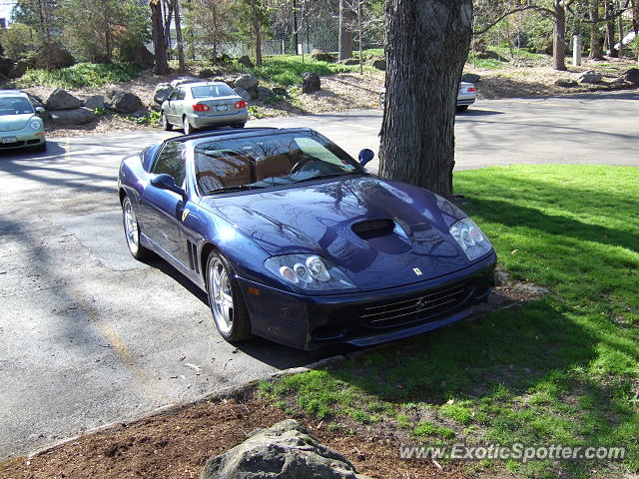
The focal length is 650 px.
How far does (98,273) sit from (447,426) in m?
4.18

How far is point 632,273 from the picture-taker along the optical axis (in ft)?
18.0

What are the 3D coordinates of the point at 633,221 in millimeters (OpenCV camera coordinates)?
(3464, -204, 7117)

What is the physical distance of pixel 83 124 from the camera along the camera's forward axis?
21.6m

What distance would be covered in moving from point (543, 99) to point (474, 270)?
22784 millimetres

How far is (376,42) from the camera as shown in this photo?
3681 centimetres

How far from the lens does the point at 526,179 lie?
961 centimetres

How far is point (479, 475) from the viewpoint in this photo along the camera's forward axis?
2990 mm

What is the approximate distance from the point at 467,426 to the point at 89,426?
208 centimetres

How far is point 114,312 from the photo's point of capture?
536 centimetres

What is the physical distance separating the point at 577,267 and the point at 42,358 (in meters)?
4.42

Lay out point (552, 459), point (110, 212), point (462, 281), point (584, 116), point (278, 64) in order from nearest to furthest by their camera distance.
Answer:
point (552, 459), point (462, 281), point (110, 212), point (584, 116), point (278, 64)

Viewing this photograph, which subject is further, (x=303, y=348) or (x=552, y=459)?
(x=303, y=348)

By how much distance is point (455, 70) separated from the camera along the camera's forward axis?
6977 mm

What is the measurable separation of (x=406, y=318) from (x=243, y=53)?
3221 centimetres

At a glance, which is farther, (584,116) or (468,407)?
(584,116)

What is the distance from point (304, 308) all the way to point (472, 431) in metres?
1.22

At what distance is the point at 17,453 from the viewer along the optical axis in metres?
3.37

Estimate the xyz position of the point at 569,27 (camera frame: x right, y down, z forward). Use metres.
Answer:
(15.13, -12.84, 39.03)

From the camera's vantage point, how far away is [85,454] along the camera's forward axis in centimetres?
327

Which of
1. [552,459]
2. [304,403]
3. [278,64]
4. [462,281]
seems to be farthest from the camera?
[278,64]

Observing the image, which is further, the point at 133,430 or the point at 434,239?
the point at 434,239

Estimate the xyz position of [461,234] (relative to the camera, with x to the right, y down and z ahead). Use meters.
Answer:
(1.03, -0.04, 4.68)
